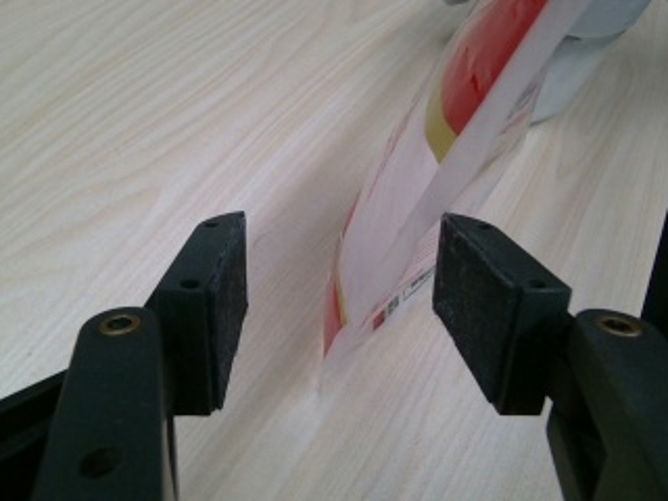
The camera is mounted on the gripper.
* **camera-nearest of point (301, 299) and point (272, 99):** point (301, 299)
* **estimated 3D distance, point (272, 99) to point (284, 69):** 3.0 centimeters
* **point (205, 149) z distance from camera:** 24.5 centimeters
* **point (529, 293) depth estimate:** 7.7 centimeters
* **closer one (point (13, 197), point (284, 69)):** point (13, 197)
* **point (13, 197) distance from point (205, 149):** 9.5 centimeters
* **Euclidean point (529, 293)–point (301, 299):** 14.2 centimeters
